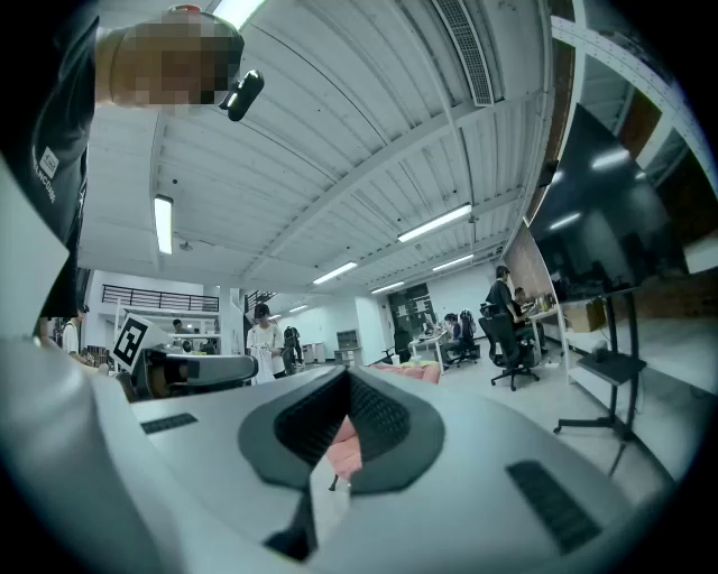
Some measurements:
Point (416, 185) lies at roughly 205 cm from the camera.
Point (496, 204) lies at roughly 227 cm from the camera.
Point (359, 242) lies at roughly 330 cm from the camera.
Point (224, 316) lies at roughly 317 cm from the camera.
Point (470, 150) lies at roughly 147 cm from the camera.
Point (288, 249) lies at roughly 308 cm from the camera.
